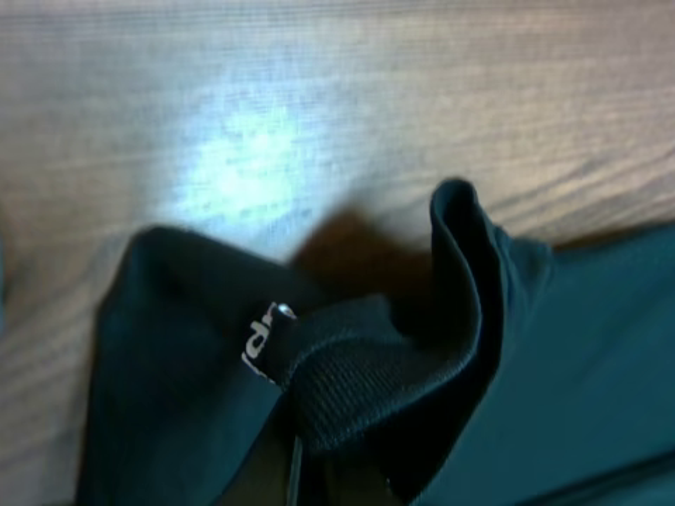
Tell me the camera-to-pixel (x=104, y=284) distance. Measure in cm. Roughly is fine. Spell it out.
eighteen centimetres
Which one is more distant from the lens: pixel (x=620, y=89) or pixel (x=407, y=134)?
pixel (x=620, y=89)
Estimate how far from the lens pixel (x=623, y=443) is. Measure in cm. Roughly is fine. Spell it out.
twenty-nine centimetres
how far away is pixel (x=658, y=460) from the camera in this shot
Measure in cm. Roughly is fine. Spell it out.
thirty-one centimetres
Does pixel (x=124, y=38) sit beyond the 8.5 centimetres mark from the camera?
yes
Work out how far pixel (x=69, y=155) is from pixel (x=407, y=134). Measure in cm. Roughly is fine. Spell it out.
fifteen centimetres
